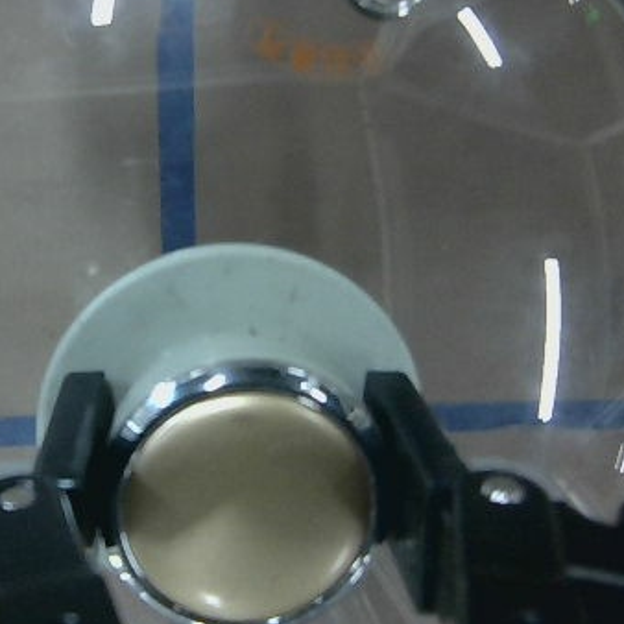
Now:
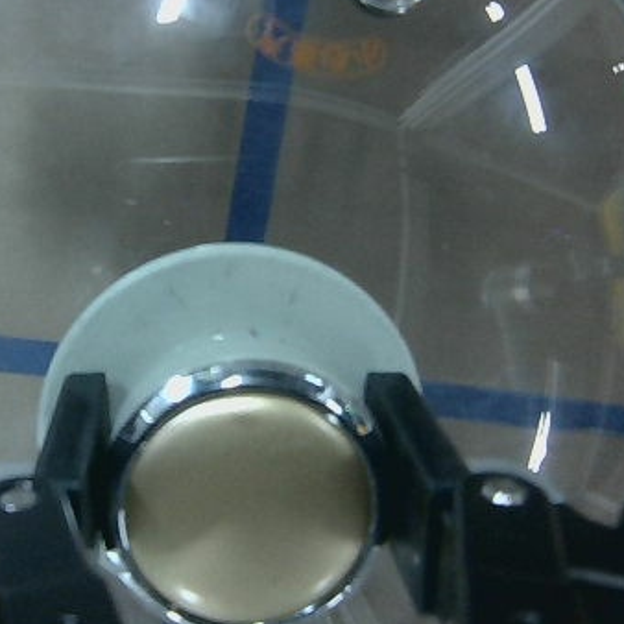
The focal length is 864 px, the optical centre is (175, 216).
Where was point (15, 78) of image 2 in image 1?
out of view
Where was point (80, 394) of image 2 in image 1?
on the gripper
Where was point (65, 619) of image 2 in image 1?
on the gripper
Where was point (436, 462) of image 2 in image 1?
on the gripper
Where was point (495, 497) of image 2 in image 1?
on the gripper
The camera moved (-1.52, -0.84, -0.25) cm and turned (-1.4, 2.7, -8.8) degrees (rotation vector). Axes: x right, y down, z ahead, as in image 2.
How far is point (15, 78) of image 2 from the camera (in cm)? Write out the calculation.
In image 1: out of view, so can't triangulate
Estimated depth ≈ 20.1 cm
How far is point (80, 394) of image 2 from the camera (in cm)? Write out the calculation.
In image 1: it moves with the camera, so can't triangulate
Estimated depth ≈ 14.4 cm
